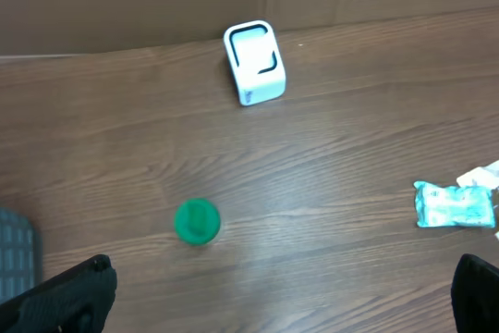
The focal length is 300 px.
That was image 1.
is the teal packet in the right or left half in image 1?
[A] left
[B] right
B
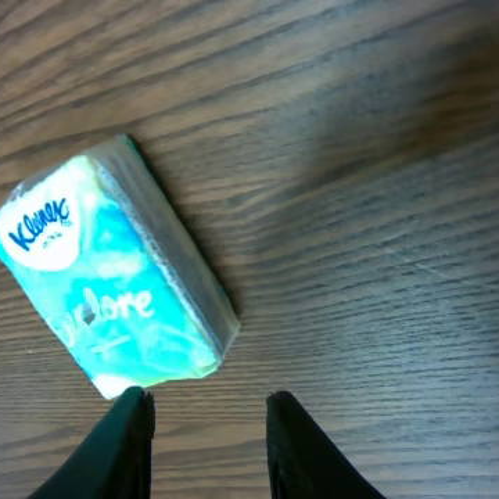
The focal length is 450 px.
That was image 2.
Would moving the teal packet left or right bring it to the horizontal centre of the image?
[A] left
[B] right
B
